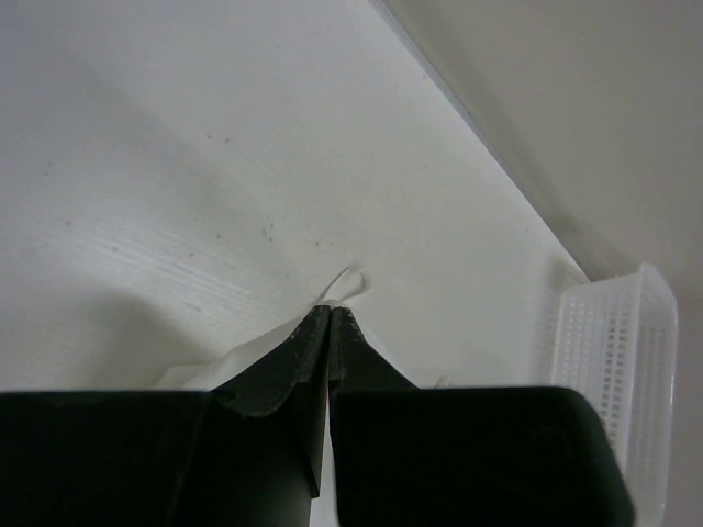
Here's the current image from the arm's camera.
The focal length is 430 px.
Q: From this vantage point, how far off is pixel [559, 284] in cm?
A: 61.4 cm
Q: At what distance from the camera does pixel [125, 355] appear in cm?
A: 21.8 cm
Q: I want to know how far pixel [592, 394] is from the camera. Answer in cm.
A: 54.1 cm
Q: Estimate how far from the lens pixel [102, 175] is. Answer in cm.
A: 21.0 cm
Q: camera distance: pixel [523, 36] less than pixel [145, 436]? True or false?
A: false
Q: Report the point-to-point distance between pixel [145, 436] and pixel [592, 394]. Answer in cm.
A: 62.6 cm
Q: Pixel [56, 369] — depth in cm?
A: 19.8 cm
